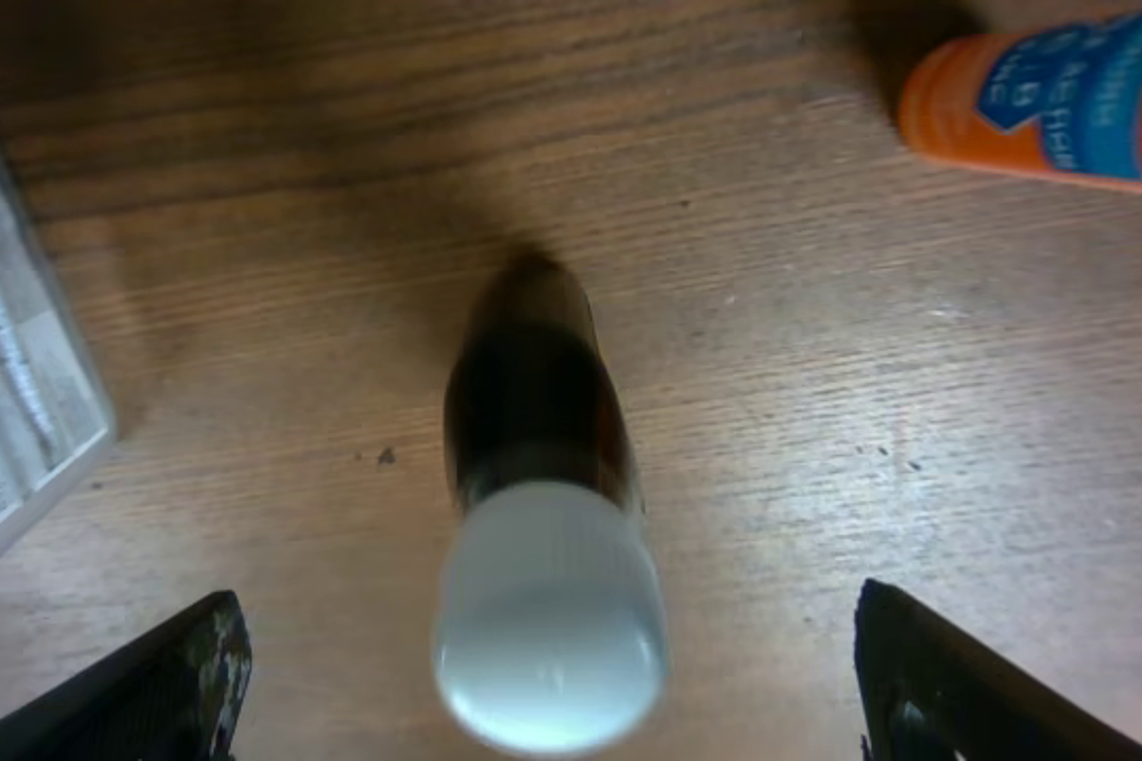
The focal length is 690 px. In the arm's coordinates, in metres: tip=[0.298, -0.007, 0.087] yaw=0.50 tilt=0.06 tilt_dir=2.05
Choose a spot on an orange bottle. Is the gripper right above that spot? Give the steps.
Orange bottle: pixel (1069, 102)
Spot straight below the gripper: (523, 629)
Gap right in the picture: about 0.087 m
Gap up in the picture: about 0.069 m
Picture right, in the arm's axes = (cos(yaw), sin(yaw)) = (cos(0.50), sin(0.50)) = (0.878, 0.479)
Picture up, in the arm's axes = (-sin(yaw), cos(yaw)) = (-0.479, 0.878)
Move = gap right * picture right + gap up * picture up = 0.087 * (0.878, 0.479) + 0.069 * (-0.479, 0.878) = (0.043, 0.102) m
New position = tip + move = (0.298, -0.007) + (0.043, 0.102) = (0.341, 0.095) m
Distance to move = sqrt(0.043^2 + 0.102^2) = 0.111 m
Lined up (within 0.02 m)? 0.111 >= 0.02, so no
